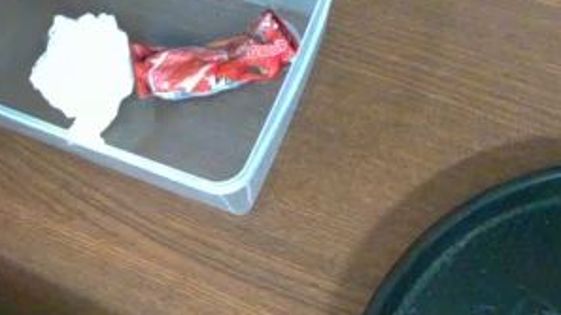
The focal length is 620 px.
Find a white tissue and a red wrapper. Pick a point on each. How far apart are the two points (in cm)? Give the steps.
White tissue: at (84, 80), depth ≈ 44.4 cm
Red wrapper: at (180, 72), depth ≈ 43.4 cm
Difference across the image ≈ 7.1 cm
Depth difference = 44.4 − 43.4 = 1.0 cm
Distance = √(difference across the image² + depth difference²) = √(7.1² + 1.0²) = 7.2 cm
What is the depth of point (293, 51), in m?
0.429
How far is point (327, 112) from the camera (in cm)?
43.9
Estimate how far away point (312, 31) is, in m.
0.350
